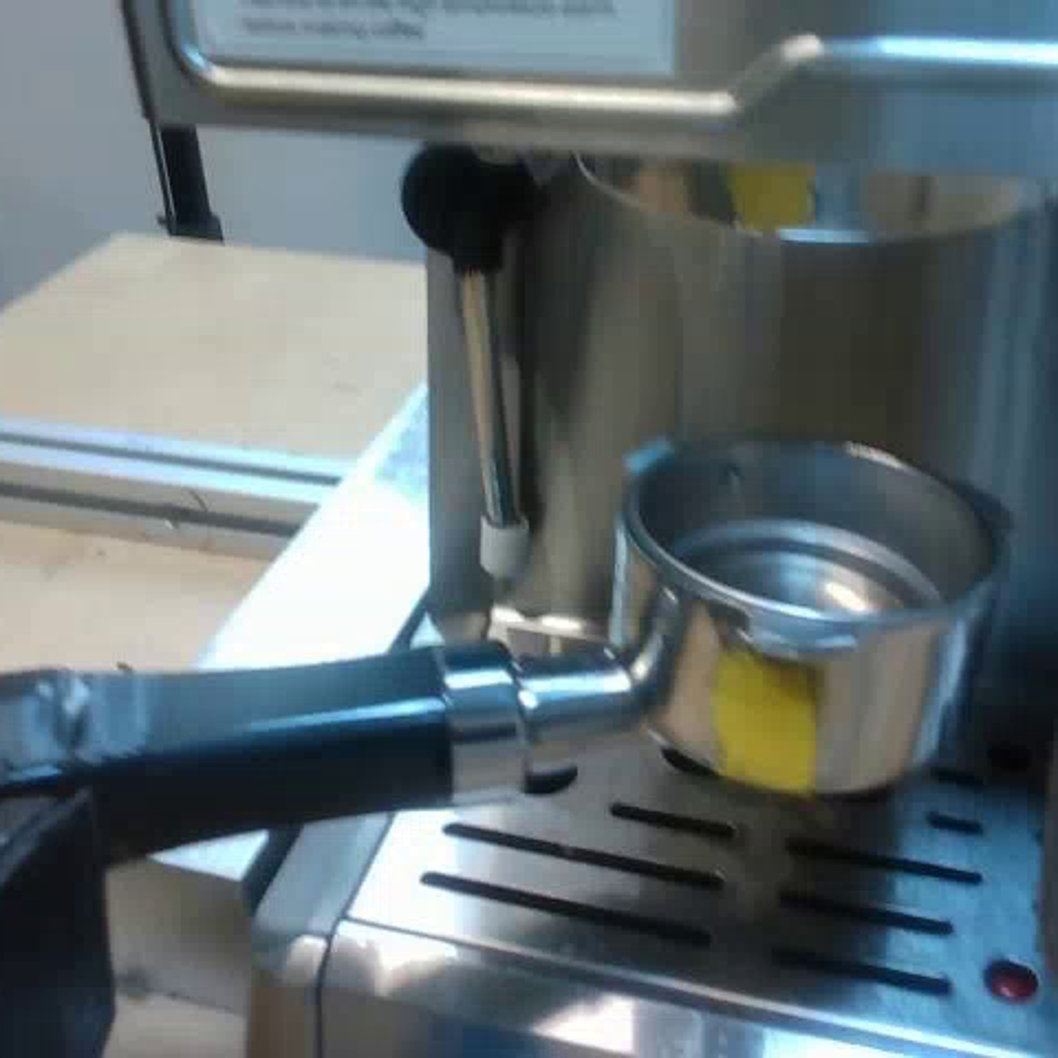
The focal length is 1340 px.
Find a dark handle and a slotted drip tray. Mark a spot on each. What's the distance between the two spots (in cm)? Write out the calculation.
Dark handle: pixel (184, 754), depth ≈ 19.6 cm
Slotted drip tray: pixel (878, 913), depth ≈ 29.3 cm
Offset in the image plane ≈ 13.3 cm
Depth offset = 29.3 − 19.6 = 9.7 cm
Total distance = √(offset in the image plane² + depth offset²) = √(13.3² + 9.7²) = 16.5 cm
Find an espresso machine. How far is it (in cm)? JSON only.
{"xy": [922, 232], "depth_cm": 20.8}
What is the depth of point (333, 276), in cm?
73.1
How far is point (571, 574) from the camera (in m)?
0.368
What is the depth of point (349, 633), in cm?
38.6
